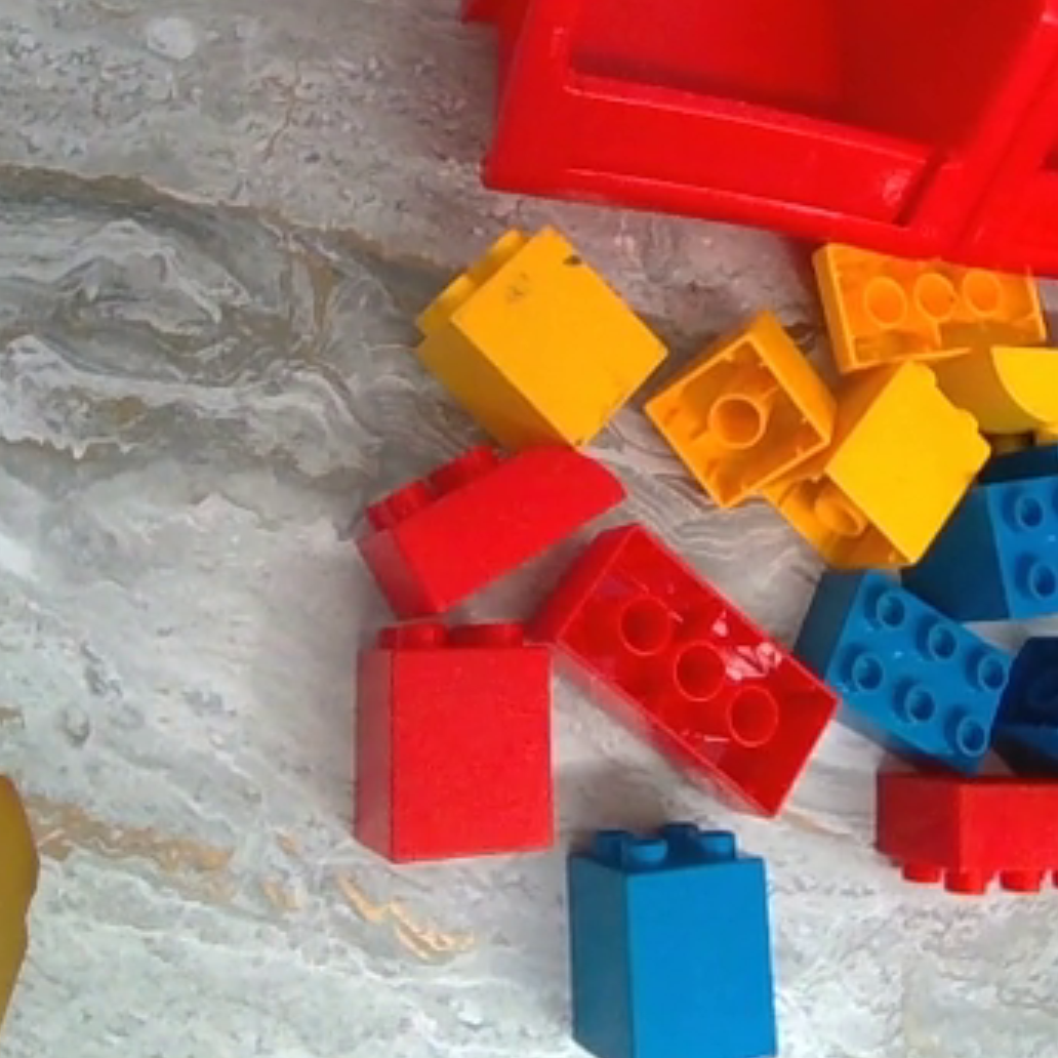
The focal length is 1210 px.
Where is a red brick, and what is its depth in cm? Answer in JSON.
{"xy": [453, 736], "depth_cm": 22.8}
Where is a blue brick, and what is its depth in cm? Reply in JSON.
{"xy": [675, 954], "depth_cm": 23.5}
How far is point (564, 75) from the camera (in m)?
0.248
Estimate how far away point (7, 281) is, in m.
0.242
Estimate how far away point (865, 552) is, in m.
0.294
